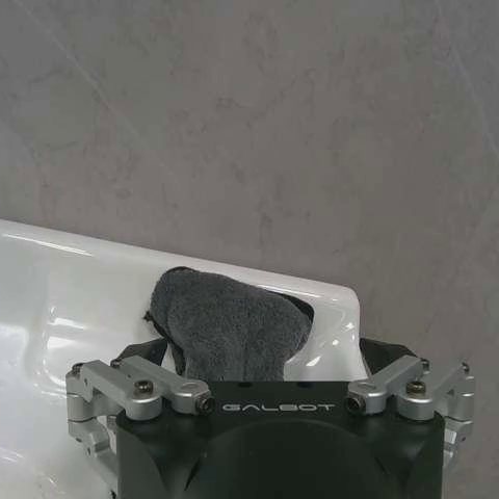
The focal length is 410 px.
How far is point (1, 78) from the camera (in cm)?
25.2
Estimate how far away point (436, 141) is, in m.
0.279
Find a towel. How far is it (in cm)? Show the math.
Position in the image: (230, 325)
Opposite edges: (148, 308), (295, 355)
Size in pixels = √((295 − 148)² + (355 − 308)²) = 154 px
Real size ≈ 9.6 cm
Distance from the camera = focal length × real size / size in pixels = 410 × 9.6 / 154 = 25.6 cm
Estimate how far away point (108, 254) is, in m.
0.284
